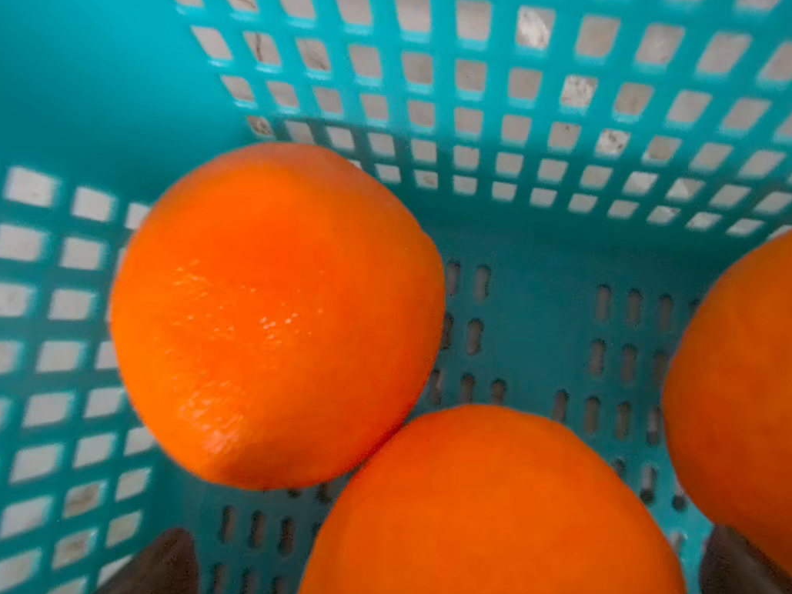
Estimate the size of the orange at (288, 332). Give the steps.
Actual size ≈ 6.6 cm
Endpoints: (158, 202), (389, 433)
Size in the image = √((389 − 158)² + (433 − 202)²) = 327 px
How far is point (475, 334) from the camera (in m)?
0.16
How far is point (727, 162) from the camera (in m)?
0.12
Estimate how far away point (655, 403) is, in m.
0.15
